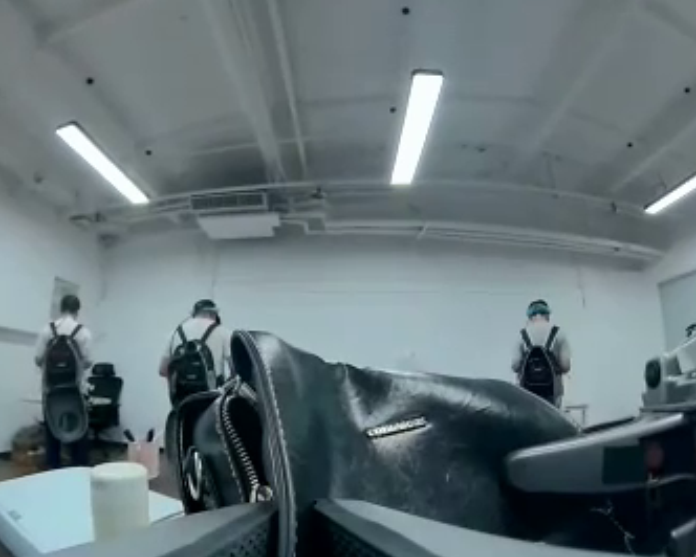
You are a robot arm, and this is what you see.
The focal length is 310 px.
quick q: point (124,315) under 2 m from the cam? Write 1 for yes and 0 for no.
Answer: 0
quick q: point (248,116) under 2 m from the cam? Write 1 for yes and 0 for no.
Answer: 0
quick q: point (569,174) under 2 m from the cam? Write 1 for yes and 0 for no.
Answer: 0
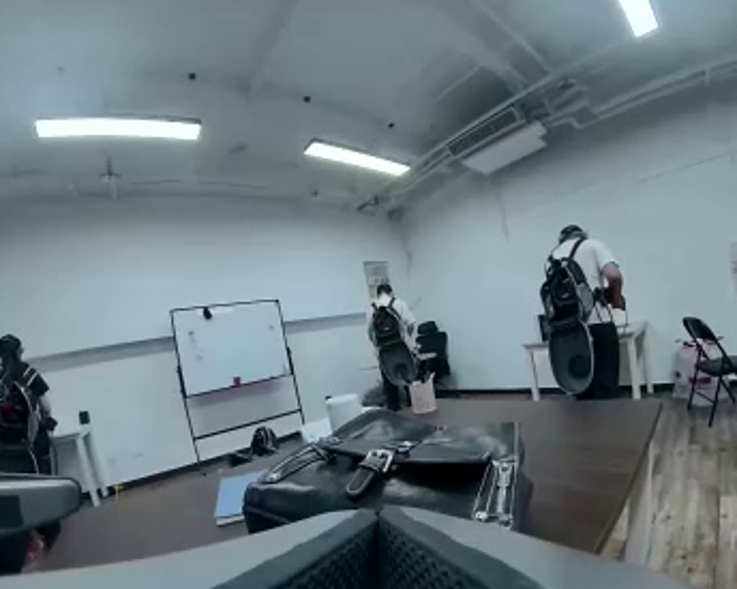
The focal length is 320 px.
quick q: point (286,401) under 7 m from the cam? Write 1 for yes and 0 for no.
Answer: 1
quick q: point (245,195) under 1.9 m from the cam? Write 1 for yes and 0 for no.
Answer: 0
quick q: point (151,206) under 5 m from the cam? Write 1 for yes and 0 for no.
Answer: 1
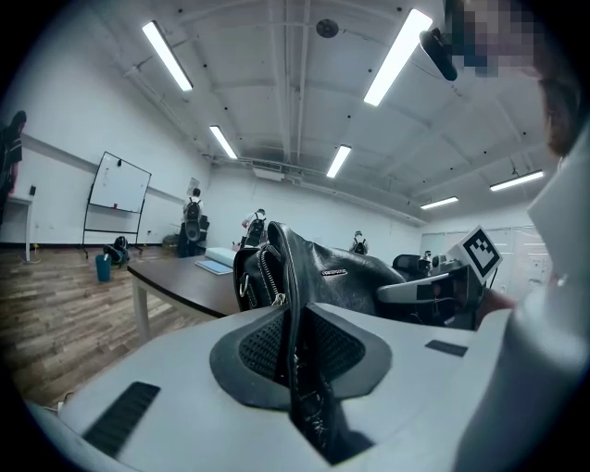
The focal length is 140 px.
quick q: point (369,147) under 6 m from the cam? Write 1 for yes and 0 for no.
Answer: 1
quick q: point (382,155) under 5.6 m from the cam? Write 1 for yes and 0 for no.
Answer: 1
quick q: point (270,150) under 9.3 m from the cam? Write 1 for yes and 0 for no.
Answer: 1
